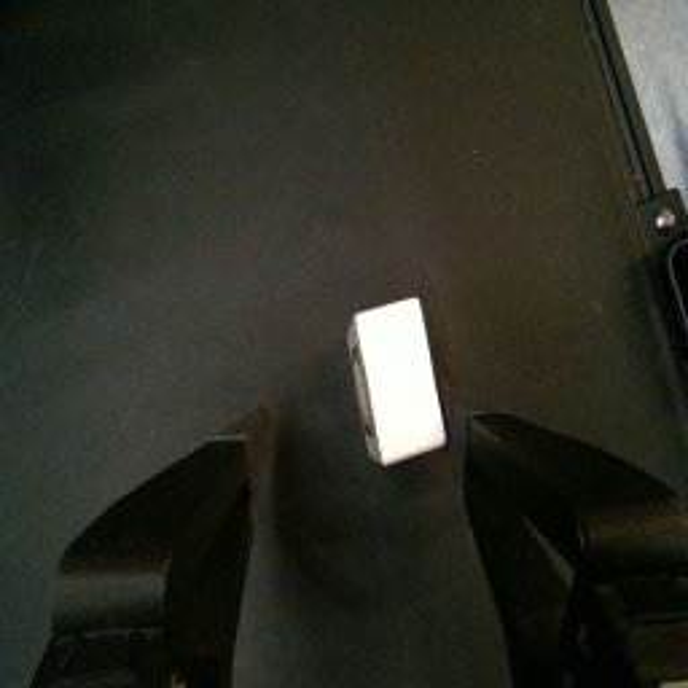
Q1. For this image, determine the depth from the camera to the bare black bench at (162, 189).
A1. 17.4 cm

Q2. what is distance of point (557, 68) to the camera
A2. 19.0 cm

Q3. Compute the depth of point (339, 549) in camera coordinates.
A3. 16.7 cm

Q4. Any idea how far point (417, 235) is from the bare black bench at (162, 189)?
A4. 10.8 cm

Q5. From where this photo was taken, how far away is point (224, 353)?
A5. 17.1 cm

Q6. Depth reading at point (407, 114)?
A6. 18.3 cm

